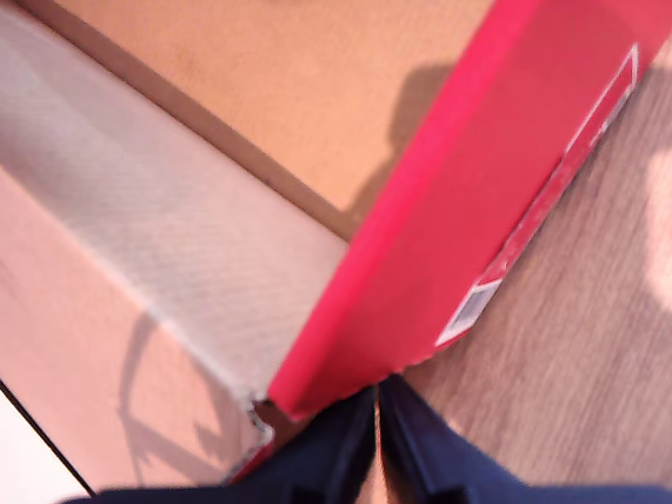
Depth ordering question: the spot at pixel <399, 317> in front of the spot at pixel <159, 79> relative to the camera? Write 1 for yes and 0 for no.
1

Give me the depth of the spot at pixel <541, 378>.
18.2 cm.

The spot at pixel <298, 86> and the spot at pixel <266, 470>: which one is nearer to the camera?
The spot at pixel <266, 470>.

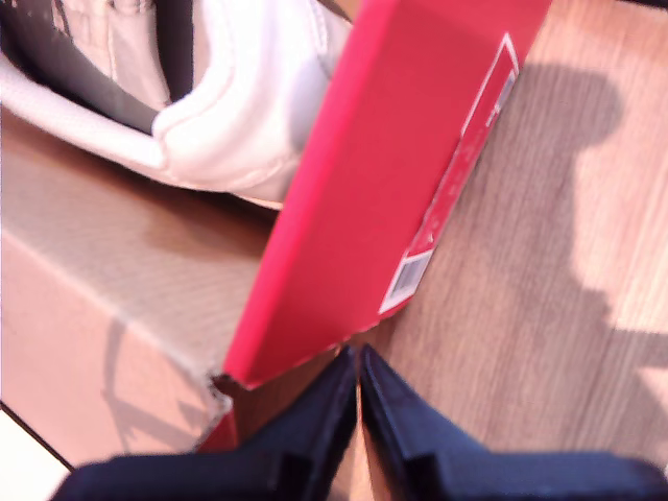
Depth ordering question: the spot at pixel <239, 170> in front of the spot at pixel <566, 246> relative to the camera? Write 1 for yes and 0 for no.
1

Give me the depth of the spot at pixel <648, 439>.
16.3 cm.

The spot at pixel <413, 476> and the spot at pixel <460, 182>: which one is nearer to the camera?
The spot at pixel <413, 476>.

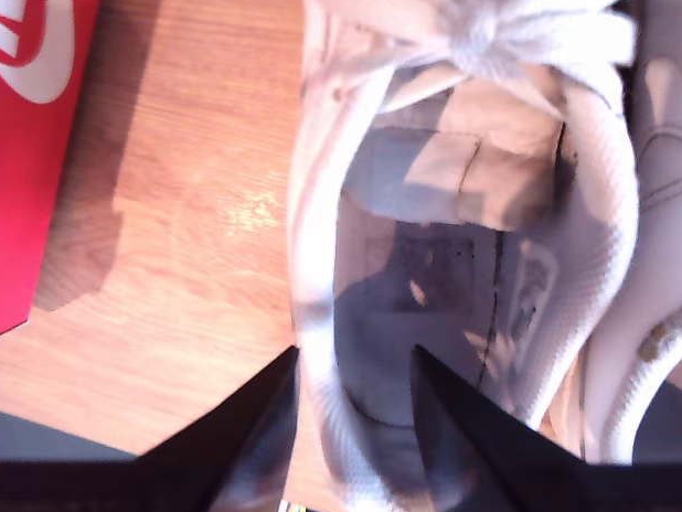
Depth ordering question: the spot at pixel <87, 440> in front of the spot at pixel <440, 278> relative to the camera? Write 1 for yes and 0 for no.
0

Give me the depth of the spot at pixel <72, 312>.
24.6 cm.

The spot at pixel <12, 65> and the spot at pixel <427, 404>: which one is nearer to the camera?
The spot at pixel <427, 404>.

